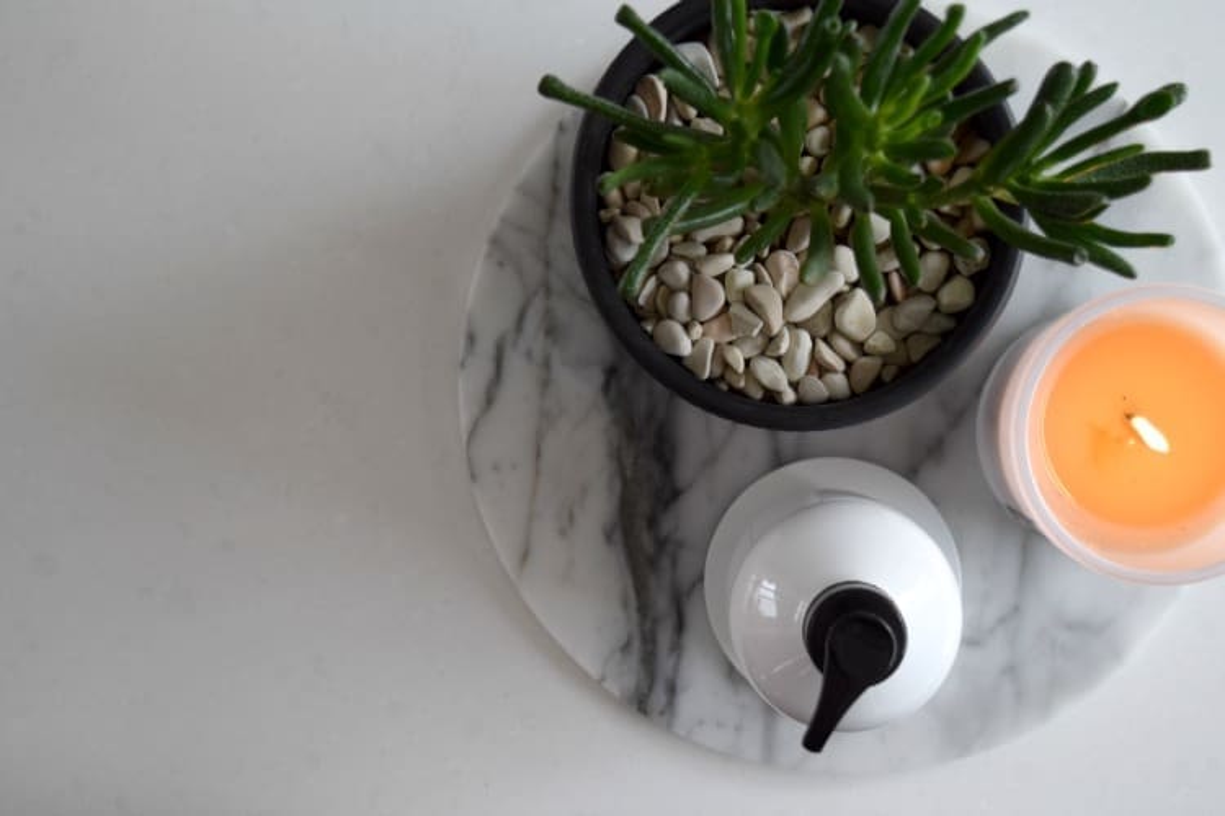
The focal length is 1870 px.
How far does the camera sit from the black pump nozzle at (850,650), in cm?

Roughly 52.0 centimeters

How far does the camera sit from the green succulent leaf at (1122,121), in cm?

Roughly 50.5 centimeters

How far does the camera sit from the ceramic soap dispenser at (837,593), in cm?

Roughly 53.9 centimeters

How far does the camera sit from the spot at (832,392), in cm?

Roughly 57.4 centimeters

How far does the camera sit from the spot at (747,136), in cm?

Roughly 52.1 centimeters

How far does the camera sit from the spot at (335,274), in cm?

Roughly 64.8 centimeters

